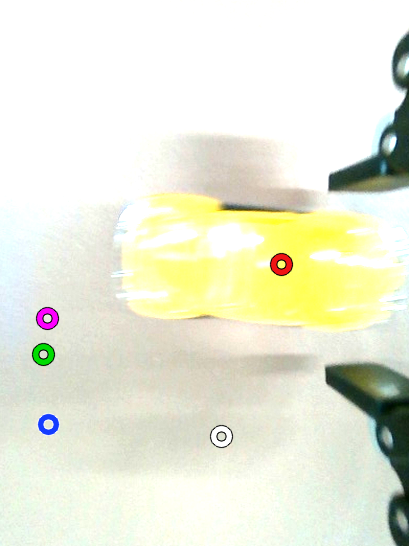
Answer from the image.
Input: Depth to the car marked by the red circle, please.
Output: about 12.5 centimeters
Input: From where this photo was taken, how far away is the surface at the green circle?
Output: about 16.5 centimeters
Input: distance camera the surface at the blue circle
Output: about 16.9 centimeters
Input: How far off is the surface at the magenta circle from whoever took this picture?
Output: about 16.4 centimeters
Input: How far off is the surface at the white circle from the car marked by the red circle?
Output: about 8.9 centimeters
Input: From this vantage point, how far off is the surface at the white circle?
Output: about 17.5 centimeters
